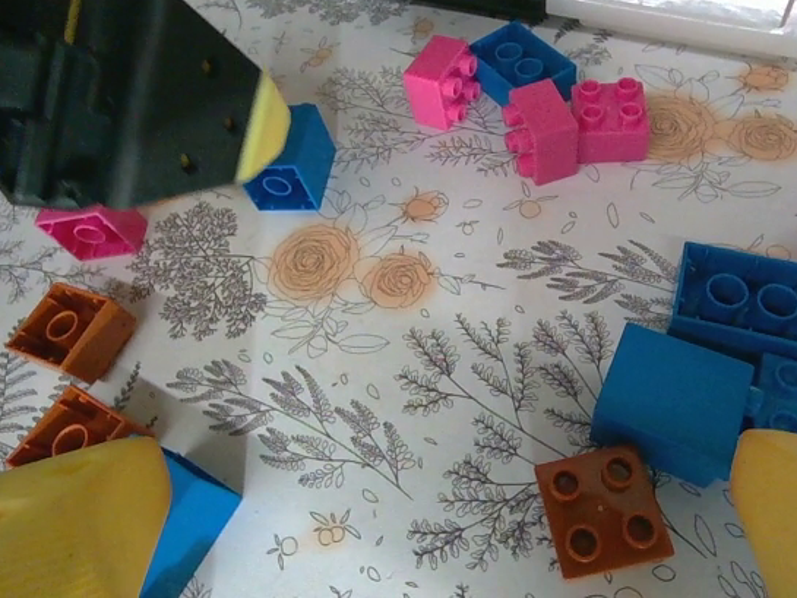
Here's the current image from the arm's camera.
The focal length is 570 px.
To wedge a folded napkin into the gap between the orange lego at (600,502) and the blue lego at (290,184), which side of the blue lego at (290,184) should it go against, from the camera's view: left or right? right
If you edit the photo so the orange lego at (600,502) and the blue lego at (290,184) trade places, would the blue lego at (290,184) then be on the left or right of the orange lego at (600,502)? right
Which half of the frame is the better place to drop a tool that must not touch the blue brick at (674,396), right or left? left
